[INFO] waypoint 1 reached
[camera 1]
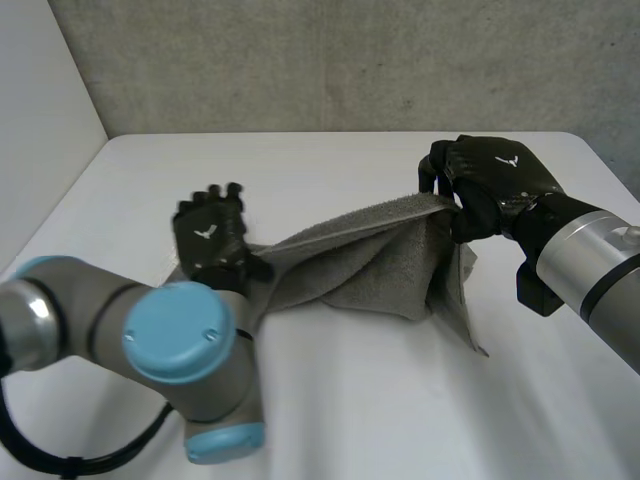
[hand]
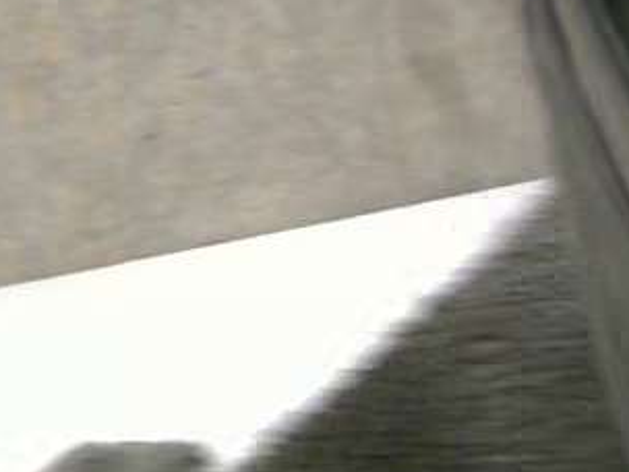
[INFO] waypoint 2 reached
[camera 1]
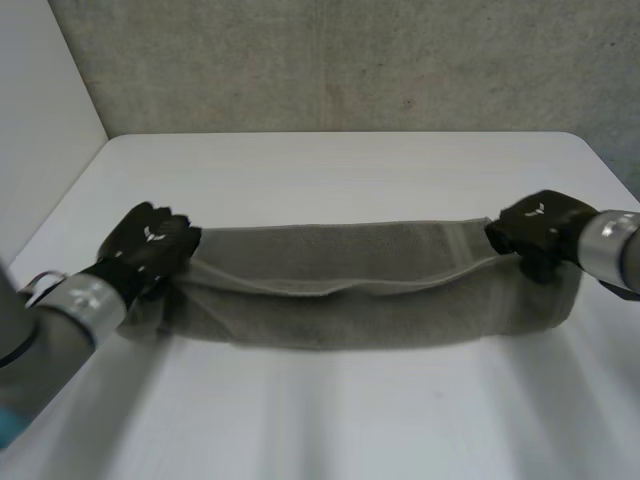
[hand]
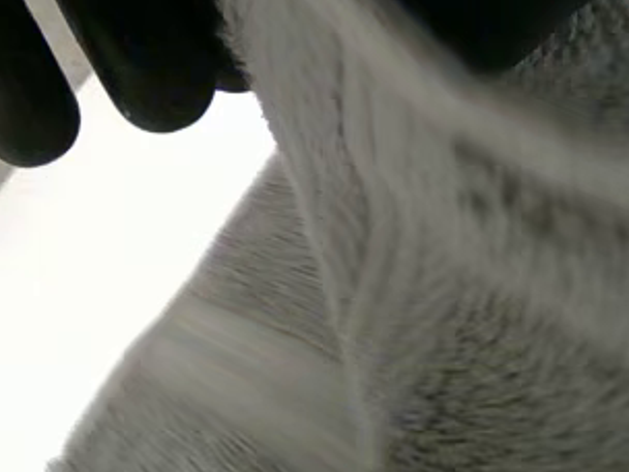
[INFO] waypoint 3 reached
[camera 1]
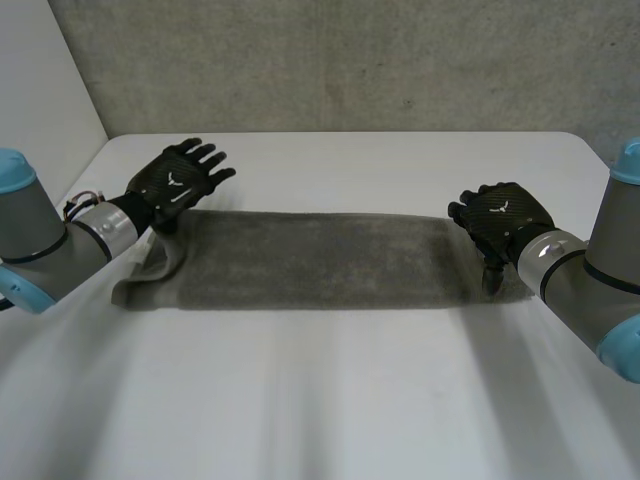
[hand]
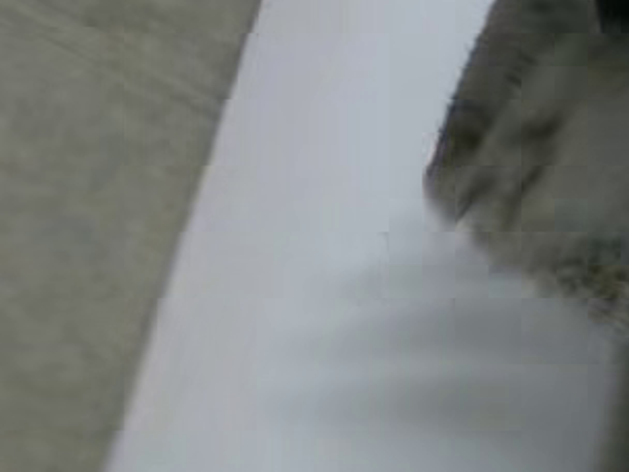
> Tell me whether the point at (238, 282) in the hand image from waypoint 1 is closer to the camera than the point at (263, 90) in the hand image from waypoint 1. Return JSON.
{"value": true}
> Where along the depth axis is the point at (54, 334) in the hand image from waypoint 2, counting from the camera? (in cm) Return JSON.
{"value_cm": 46.5}
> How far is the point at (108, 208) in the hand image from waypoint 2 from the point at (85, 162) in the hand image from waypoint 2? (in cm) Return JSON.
{"value_cm": 8.2}
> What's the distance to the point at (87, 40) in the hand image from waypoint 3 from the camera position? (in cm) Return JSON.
{"value_cm": 55.3}
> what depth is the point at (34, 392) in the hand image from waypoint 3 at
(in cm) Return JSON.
{"value_cm": 50.0}
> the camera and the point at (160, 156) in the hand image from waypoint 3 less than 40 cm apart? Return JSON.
{"value": false}
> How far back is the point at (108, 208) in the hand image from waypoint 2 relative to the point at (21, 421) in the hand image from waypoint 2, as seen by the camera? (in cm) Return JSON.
{"value_cm": 7.2}
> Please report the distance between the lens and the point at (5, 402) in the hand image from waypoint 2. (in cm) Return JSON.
{"value_cm": 45.8}
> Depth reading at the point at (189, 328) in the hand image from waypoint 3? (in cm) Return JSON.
{"value_cm": 48.7}
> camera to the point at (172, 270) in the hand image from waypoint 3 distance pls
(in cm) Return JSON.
{"value_cm": 55.4}
